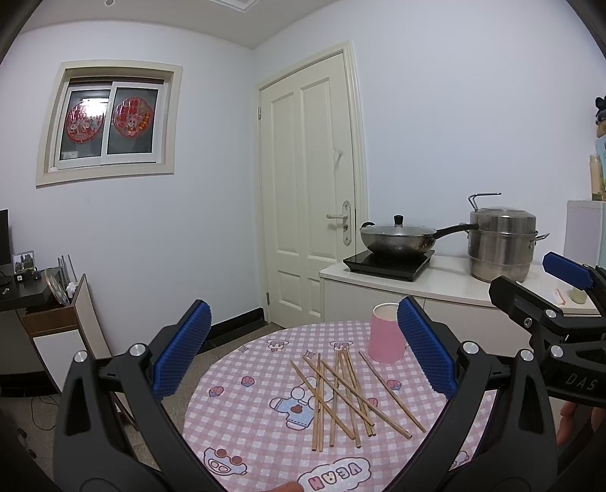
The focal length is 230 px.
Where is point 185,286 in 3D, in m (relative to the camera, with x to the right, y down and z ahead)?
(-0.848, 0.375, 1.481)

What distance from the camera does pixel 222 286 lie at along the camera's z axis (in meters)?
1.705

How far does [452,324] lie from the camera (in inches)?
21.42

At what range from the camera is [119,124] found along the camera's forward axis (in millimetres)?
1093

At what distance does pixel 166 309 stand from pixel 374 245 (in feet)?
4.642

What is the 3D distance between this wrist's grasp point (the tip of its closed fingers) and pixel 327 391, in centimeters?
33.2

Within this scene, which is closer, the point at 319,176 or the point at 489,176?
the point at 489,176

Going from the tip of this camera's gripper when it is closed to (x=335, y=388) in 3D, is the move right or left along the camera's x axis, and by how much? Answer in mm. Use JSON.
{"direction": "right", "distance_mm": 54}

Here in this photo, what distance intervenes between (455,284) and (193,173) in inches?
64.32

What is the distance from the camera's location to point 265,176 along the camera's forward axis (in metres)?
1.751

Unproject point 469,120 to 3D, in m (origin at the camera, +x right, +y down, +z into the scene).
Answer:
(0.756, -0.521, 0.790)

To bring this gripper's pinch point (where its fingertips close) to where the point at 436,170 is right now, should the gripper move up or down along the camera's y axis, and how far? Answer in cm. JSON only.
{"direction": "up", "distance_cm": 33.0}

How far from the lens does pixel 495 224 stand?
1.829 feet

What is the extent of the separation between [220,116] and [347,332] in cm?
172.9

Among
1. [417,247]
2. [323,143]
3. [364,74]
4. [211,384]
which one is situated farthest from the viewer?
[323,143]

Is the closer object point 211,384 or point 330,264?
point 211,384

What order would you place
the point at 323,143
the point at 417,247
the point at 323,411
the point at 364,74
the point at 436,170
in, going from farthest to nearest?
the point at 323,143 > the point at 364,74 > the point at 436,170 > the point at 417,247 > the point at 323,411

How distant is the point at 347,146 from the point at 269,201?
0.751m

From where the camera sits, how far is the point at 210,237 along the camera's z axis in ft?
5.300

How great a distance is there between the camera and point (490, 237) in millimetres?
576

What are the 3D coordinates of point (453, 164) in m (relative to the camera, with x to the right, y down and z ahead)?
(0.682, -0.317, 0.890)

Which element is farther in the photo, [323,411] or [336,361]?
[336,361]

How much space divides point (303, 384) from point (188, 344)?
1.219 ft

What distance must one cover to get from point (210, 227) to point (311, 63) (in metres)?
1.386

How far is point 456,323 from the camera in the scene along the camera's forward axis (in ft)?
1.756

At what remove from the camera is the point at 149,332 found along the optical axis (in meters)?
1.262

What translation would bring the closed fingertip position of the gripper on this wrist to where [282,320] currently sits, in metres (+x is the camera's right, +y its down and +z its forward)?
(-0.188, 0.684, 1.711)
